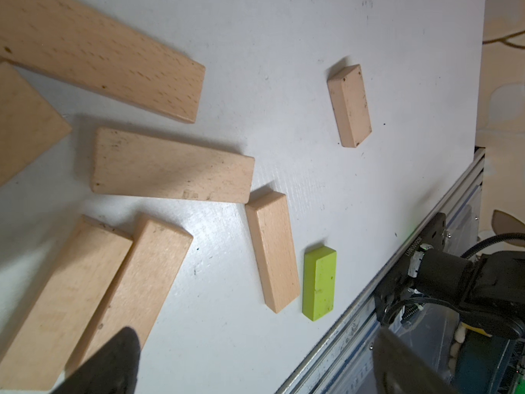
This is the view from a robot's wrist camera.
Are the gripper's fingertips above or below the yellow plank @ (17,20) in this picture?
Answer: In the picture, the gripper's fingertips are below the yellow plank @ (17,20).
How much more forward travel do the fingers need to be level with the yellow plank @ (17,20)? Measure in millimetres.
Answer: 49 millimetres from the fingertips.
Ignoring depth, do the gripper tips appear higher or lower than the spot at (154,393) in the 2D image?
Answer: In the 2D image, the gripper tips appear higher than the spot at (154,393).
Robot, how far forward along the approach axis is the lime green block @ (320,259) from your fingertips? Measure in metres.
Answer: Still 0.118 metres.
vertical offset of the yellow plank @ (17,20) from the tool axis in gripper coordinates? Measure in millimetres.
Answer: The TCP, moving up or down in the tool frame to center on the yellow plank @ (17,20), needs to go 99 millimetres up.
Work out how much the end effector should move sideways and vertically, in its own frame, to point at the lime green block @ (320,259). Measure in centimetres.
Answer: Move the gripper 5.8 centimetres right and 6.3 centimetres down.
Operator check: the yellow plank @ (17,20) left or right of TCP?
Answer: It's left for the yellow plank @ (17,20).
